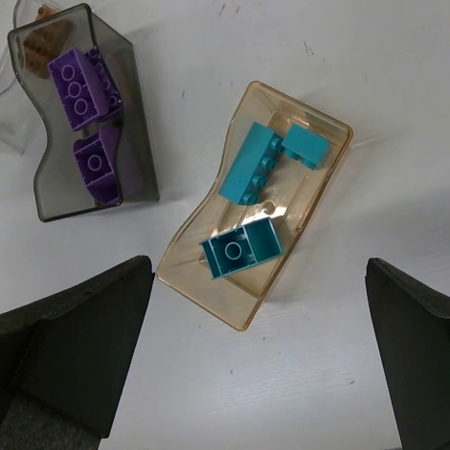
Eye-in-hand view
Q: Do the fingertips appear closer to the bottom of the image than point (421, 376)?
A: No
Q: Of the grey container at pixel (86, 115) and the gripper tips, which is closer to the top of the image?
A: The grey container at pixel (86, 115)
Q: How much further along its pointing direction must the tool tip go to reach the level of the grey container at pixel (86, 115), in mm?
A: Roughly 184 mm
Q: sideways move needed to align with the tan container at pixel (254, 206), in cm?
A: Left: 1.0 cm
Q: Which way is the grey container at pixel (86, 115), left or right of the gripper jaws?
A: Left
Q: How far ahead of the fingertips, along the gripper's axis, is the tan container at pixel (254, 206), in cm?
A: Roughly 13.5 cm
